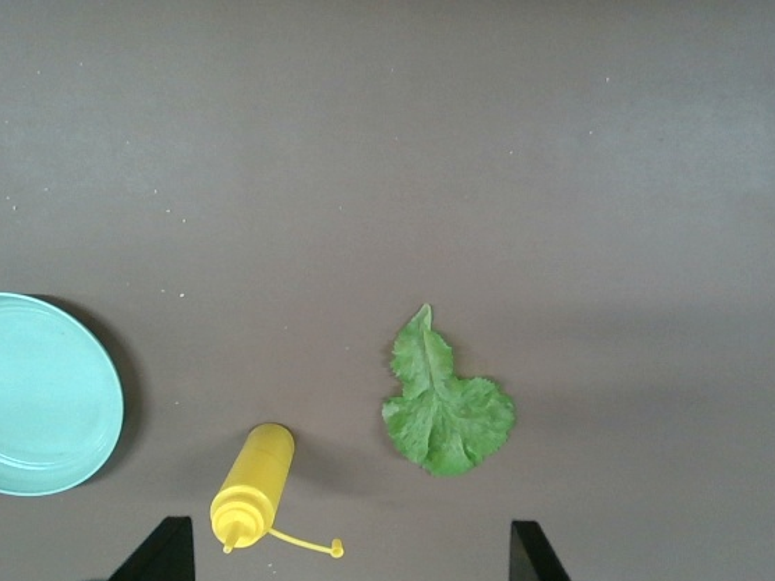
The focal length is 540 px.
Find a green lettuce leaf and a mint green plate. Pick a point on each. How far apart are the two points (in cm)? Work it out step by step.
Green lettuce leaf: pixel (449, 421), depth ≈ 52.5 cm
Mint green plate: pixel (31, 382), depth ≈ 51.5 cm
Offset in the image plane ≈ 40.5 cm
Depth offset = 52.5 - 51.5 = 1.0 cm
Straight-line distance = sqrt(offset in the image plane^2 + depth offset^2) = sqrt(40.5^2 + 1.0^2) = 40.5 cm
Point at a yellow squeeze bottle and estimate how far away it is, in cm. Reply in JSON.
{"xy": [244, 505], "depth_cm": 37.6}
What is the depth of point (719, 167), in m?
0.491
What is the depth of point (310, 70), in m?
0.464
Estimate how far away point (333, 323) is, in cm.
51.4
